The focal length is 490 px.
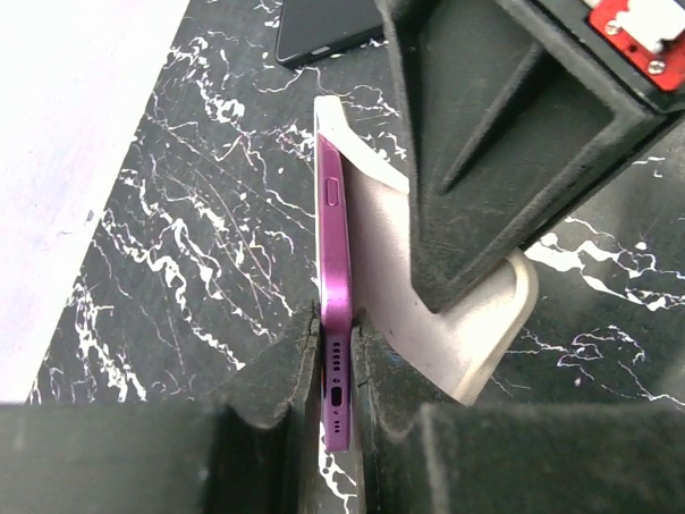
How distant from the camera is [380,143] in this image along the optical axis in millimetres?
345

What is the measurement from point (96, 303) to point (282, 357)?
22.01 inches

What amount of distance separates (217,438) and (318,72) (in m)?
0.404

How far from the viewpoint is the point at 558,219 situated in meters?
0.132

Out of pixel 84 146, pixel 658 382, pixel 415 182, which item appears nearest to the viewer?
pixel 415 182

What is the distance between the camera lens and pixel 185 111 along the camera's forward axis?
53.1 cm

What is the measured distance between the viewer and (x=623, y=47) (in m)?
0.083

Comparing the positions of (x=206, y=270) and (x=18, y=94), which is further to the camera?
(x=18, y=94)

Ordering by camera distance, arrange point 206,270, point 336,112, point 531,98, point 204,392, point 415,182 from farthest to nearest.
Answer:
point 206,270
point 204,392
point 336,112
point 415,182
point 531,98

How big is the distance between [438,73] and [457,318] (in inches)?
2.80

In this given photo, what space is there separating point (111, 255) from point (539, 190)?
1.861 ft

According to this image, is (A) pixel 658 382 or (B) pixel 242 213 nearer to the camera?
(A) pixel 658 382

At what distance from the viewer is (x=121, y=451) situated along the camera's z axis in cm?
3.2

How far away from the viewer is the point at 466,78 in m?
0.117

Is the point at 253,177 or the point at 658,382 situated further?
the point at 253,177

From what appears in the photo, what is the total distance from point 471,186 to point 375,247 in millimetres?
47

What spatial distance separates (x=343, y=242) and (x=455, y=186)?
37 mm

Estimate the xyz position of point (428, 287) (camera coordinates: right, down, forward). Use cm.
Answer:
(2.5, 0.9, 14.3)

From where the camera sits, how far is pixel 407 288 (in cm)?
15.8

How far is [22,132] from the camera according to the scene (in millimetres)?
550

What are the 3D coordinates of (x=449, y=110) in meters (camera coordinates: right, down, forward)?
(0.027, -0.037, 0.123)

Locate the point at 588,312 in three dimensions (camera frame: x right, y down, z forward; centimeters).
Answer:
(12.1, 2.7, 24.1)

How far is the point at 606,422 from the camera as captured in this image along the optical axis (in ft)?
0.109
